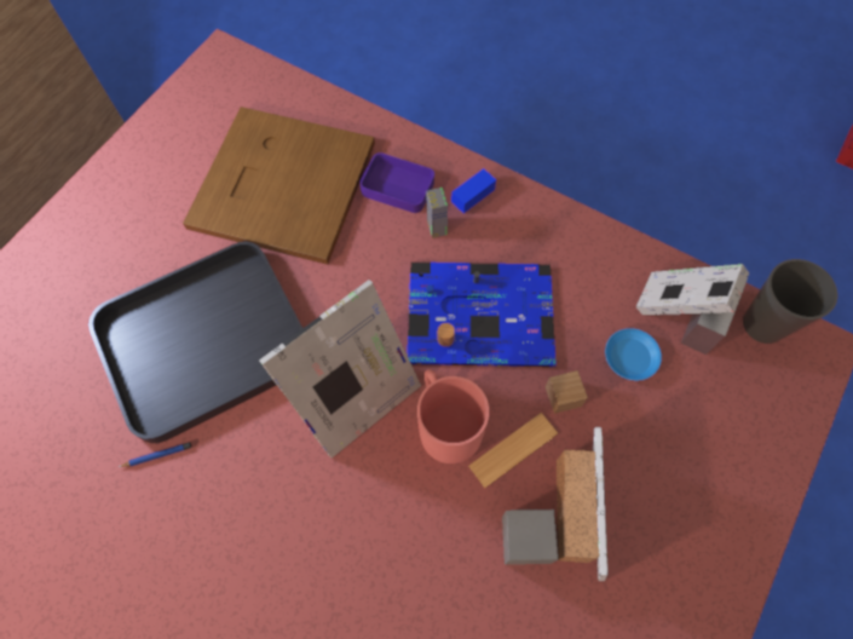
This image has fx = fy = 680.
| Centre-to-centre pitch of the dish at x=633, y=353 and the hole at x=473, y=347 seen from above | 20.9 centimetres |
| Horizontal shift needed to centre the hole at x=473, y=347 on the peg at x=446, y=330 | 3.8 centimetres |
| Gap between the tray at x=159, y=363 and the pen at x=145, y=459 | 1.1 centimetres |
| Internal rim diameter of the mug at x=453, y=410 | 7.6 centimetres |
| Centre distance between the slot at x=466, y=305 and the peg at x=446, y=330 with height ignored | 5.8 centimetres |
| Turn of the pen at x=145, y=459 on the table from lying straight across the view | 18 deg |
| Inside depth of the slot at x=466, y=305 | 0.5 centimetres |
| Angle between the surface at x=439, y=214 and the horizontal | 90 deg |
